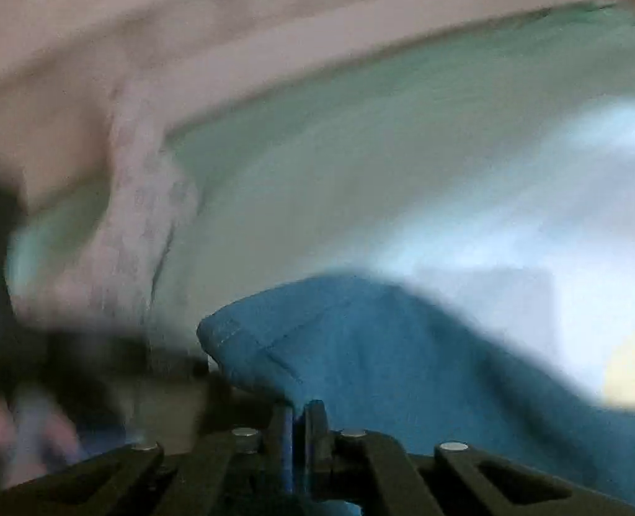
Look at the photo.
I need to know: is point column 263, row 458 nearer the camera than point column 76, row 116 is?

yes

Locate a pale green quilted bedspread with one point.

column 481, row 147

